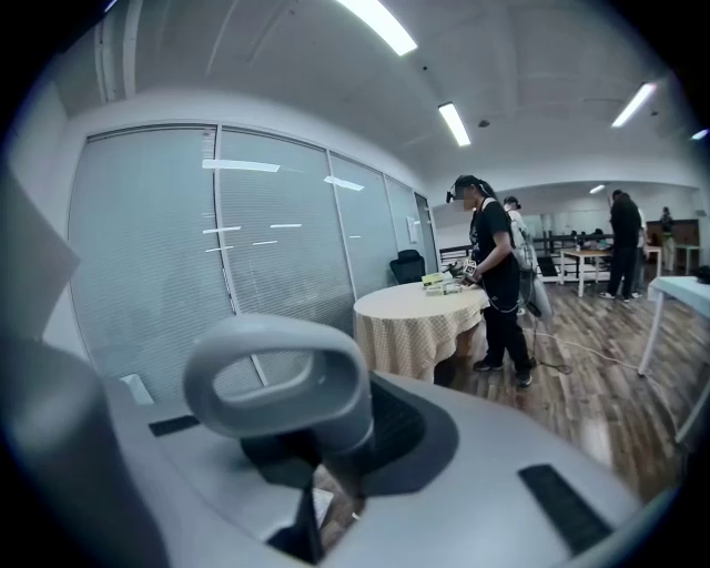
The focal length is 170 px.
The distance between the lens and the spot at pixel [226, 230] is 3.0 ft.
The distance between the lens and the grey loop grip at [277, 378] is 3.7 ft.
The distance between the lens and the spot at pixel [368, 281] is 6.3 ft.
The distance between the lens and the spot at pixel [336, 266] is 5.3 ft.
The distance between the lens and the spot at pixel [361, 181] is 6.3 ft.
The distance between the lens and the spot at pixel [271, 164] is 3.7 ft.
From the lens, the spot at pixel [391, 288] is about 5.3 ft away.
